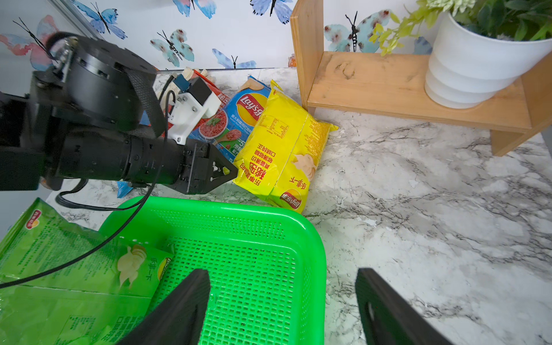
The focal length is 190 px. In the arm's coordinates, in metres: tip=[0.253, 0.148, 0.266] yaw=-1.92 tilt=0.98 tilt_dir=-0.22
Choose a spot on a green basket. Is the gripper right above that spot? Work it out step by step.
Green basket: at (313, 239)
Going straight down, the gripper lands at: (306, 285)
Gap right in the picture: about 0.016 m
Gap up in the picture: about 0.049 m
Picture right, in the arm's axes = (cos(yaw), sin(yaw)) = (cos(-1.92), sin(-1.92)) = (-0.342, -0.940)
Picture up, in the arm's axes = (-sin(yaw), cos(yaw)) = (0.940, -0.342)
Move = gap right * picture right + gap up * picture up = 0.016 * (-0.342, -0.940) + 0.049 * (0.940, -0.342) = (0.041, -0.032) m
New position = tip + move = (0.253, 0.148) + (0.041, -0.032) = (0.294, 0.116) m
Length of the move = sqrt(0.041^2 + (-0.032)^2) = 0.052 m
Lined up (within 0.02 m)? 0.052 >= 0.02, so no
